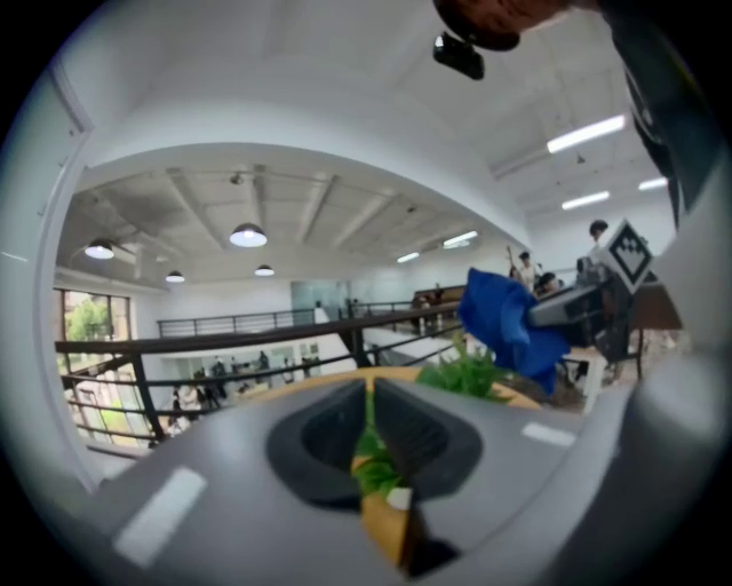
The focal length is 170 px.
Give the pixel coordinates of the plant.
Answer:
(463, 374)

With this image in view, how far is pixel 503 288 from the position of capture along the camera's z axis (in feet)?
0.600

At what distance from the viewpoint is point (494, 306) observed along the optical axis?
19.0 cm

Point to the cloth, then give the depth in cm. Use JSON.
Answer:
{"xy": [511, 322], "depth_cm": 16.6}

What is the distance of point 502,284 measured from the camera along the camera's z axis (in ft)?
0.615
